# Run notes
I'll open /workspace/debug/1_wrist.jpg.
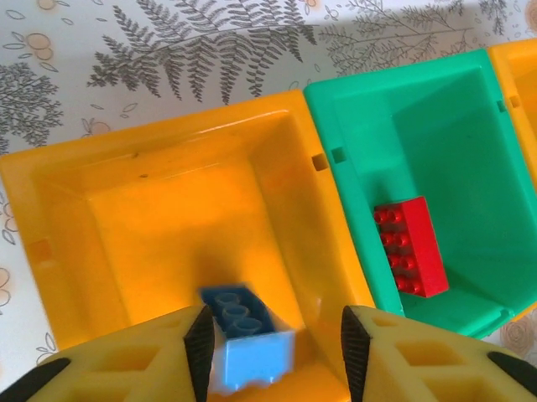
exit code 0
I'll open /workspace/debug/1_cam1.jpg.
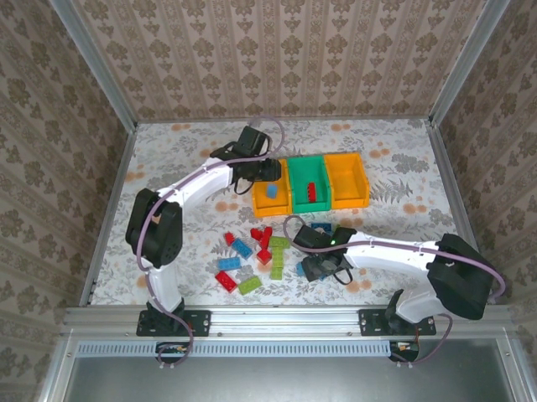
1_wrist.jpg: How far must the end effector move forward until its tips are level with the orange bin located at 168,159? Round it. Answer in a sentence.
The forward distance from the fingertips along the tool axis to the orange bin located at 168,159 is 8 centimetres.

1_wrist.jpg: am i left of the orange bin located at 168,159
no

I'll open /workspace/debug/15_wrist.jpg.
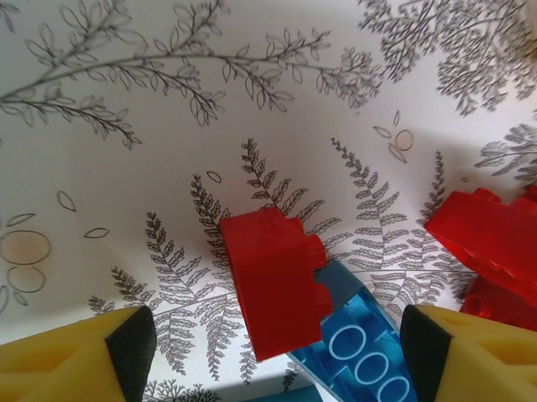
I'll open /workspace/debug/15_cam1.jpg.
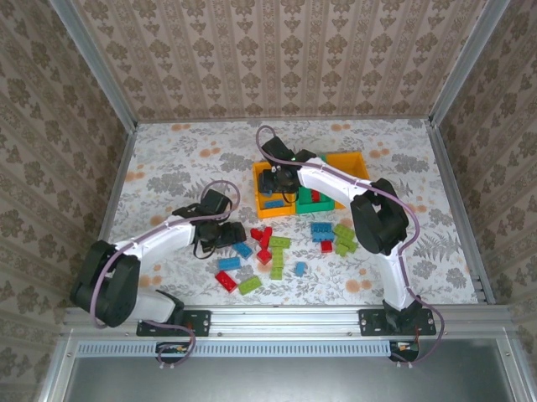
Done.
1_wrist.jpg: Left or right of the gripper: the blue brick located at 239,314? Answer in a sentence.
To center on the blue brick located at 239,314, the arm must translate left.

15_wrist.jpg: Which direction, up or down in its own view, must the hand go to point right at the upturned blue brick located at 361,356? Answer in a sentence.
To aim directly at the upturned blue brick located at 361,356, the end effector must shift, in its own camera frame, down.

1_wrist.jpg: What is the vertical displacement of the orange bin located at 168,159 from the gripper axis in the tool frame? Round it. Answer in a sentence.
From the hand camera's perspective, the orange bin located at 168,159 is offset from the gripper centerline by 2 centimetres up.

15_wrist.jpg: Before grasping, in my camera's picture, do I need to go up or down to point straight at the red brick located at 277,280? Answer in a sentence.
In the gripper's camera frame, the direction toward the red brick located at 277,280 is up.

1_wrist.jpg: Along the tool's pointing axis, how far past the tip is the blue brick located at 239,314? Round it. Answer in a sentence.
For the fingertips to be even with the blue brick located at 239,314, the arm must advance 5 centimetres.

